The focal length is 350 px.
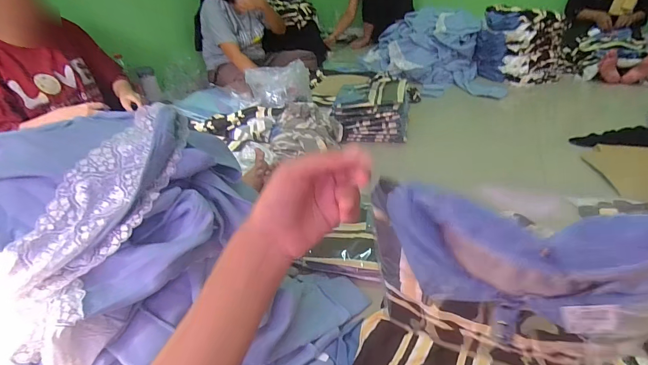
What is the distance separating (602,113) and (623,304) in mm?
2051

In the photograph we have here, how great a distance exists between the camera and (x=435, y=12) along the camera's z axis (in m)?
1.926

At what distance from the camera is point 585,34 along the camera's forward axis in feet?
6.303

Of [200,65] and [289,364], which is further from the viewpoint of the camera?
[200,65]

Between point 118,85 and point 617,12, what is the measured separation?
2574mm

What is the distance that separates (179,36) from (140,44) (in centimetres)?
21.2

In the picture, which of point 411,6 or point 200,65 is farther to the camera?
point 411,6

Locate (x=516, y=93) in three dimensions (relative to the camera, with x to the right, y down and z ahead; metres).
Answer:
(1.000, -0.457, 1.741)

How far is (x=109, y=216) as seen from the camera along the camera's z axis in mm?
488

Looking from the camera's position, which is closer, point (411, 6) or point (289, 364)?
point (289, 364)

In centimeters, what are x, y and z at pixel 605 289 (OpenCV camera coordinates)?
(19.8, 7.5, 22.6)

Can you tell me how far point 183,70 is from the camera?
5.870 feet

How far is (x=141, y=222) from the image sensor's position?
0.505 metres

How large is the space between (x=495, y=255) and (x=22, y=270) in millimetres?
544

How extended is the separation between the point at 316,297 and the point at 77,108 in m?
0.920

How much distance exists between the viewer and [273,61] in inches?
76.26

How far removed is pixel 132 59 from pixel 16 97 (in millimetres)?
550

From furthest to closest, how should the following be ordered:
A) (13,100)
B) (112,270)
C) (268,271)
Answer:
(13,100), (112,270), (268,271)

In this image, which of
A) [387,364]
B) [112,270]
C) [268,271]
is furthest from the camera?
[387,364]

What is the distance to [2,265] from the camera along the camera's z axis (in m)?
0.446

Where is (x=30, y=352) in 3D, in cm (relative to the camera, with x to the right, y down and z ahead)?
(-36.8, 21.6, 46.5)

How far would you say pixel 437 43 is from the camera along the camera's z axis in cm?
184.4

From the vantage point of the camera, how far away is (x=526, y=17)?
1.595m
